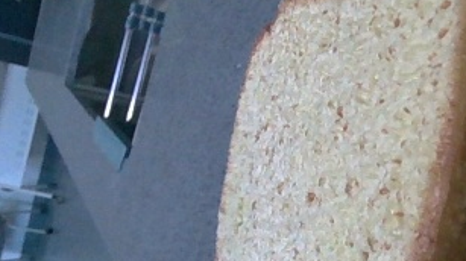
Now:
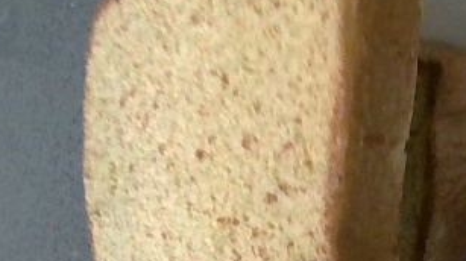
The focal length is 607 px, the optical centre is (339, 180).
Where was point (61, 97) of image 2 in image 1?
[219, 138]
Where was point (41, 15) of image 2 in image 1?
[209, 70]
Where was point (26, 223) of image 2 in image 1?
[174, 237]
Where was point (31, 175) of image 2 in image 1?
[183, 198]
